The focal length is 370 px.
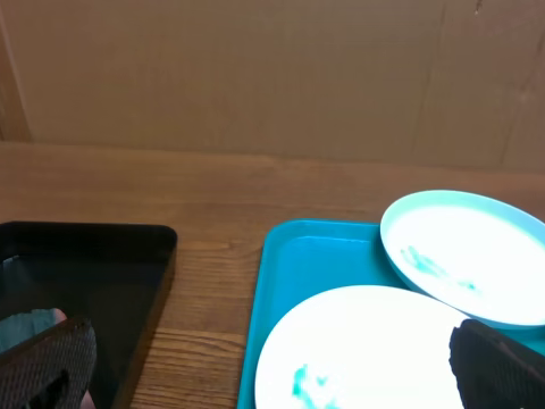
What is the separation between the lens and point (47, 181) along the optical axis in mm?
529

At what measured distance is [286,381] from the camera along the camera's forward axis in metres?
0.26

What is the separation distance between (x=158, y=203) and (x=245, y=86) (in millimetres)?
238

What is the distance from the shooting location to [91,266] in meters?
0.36

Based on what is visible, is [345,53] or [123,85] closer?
[345,53]

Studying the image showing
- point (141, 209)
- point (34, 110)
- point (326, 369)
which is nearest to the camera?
point (326, 369)

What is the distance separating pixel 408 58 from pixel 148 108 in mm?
420

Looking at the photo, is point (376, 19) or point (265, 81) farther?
point (265, 81)

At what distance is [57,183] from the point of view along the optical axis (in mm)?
527

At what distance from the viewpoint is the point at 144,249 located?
36.5cm

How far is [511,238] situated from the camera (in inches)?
15.63

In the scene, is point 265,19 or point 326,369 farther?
point 265,19

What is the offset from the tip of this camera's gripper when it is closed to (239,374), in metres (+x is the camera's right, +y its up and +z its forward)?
(-0.025, -0.092, 0.177)

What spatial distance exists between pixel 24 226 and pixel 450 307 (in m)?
0.40

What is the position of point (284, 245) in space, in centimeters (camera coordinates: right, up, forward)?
(1.3, -4.5, 40.1)

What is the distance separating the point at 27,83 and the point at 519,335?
76.6cm

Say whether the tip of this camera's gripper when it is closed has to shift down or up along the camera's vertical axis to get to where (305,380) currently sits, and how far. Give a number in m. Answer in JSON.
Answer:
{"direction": "down", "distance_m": 0.091}

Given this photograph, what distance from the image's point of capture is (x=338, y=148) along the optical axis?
0.62m

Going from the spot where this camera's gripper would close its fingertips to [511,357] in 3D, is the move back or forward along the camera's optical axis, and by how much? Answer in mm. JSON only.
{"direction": "back", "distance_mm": 23}

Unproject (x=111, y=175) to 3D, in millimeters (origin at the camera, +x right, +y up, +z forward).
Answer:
(-240, 43, 552)

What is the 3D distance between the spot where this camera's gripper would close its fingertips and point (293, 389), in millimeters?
187

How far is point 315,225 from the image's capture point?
0.42m

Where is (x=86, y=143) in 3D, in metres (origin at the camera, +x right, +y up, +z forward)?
(-0.333, 0.109, 0.661)

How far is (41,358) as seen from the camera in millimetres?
73

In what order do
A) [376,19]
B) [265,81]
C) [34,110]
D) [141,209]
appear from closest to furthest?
[141,209] → [376,19] → [265,81] → [34,110]

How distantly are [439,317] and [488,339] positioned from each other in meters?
0.24

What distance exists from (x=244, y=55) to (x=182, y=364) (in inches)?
17.80
